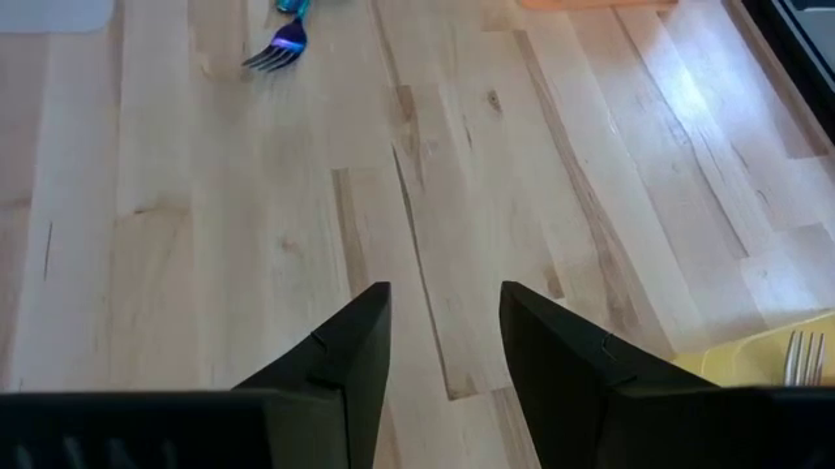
Q: The fork at (279, 54): left or right of the hand?
A) left B) right
A: A
Q: How far should the end effector advance along its axis to be level with the fork at (279, 54)?
A) 33.8 inches B) 18.0 inches C) 9.6 inches D) 63.4 inches
A: C
Q: How far do you have to raise or lower the gripper, in its own frame, to point straight at the fork at (279, 54)?
A) up by 2.7 inches B) down by 2.7 inches
A: A
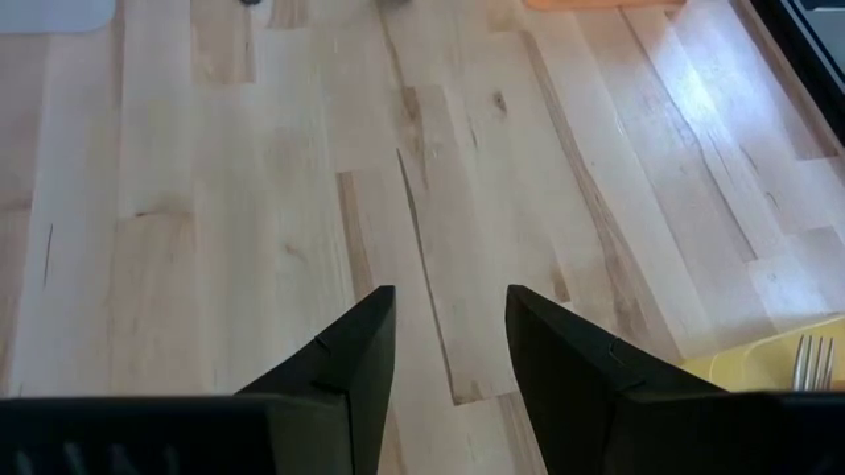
Q: The fork: left or right of the hand?
A) left B) right
A: B
Q: How far should the end effector advance along its axis to be level with the fork?
A) 2.5 inches B) 5.0 inches C) 9.9 inches
A: B
Q: How far do you have to raise or lower the gripper, in its own frame, to point straight at the fork?
A) up by 4.5 inches B) down by 4.5 inches
A: B
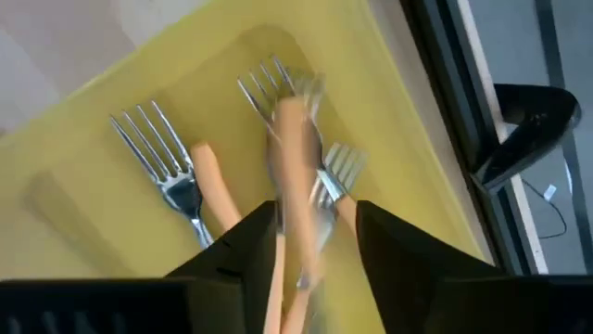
Q: The pale orange handle at (208, 175): left or right of the hand?
A) right B) left
A: B
Q: How far should the end effector advance along its axis to be level with the pale orange handle at (208, 175)?
A) 1.9 inches B) 3.6 inches
A: A
Q: How far do you have to raise or lower the gripper, in its own frame, to point straight at the yellow tray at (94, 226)?
A) down by 1.4 inches B) up by 1.4 inches
A: A
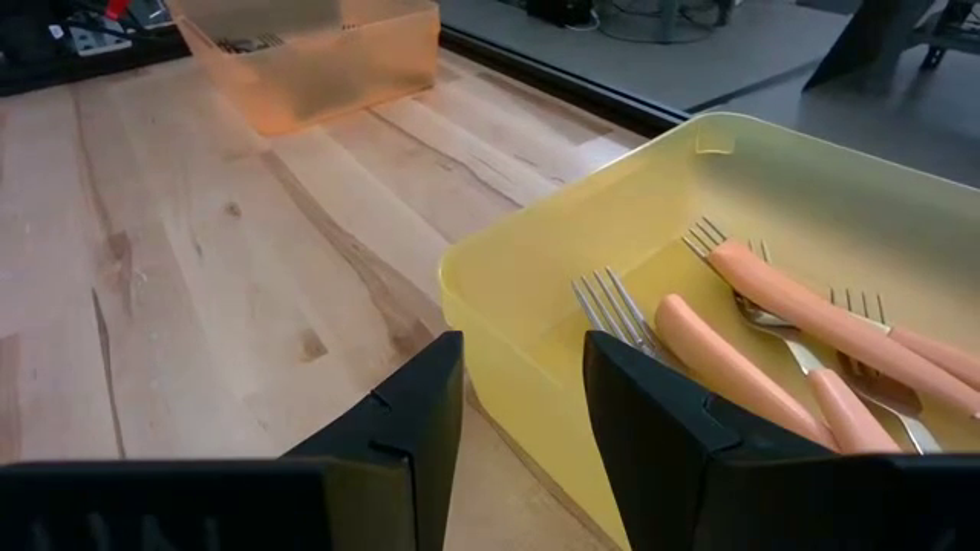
Q: The pale orange handle at (706, 352): left or right of the hand?
A) right B) left
A: A
Q: How far should the end effector advance along its axis to be level with the yellow tray at (865, 224)?
A) 4.7 inches B) 2.6 inches
A: A
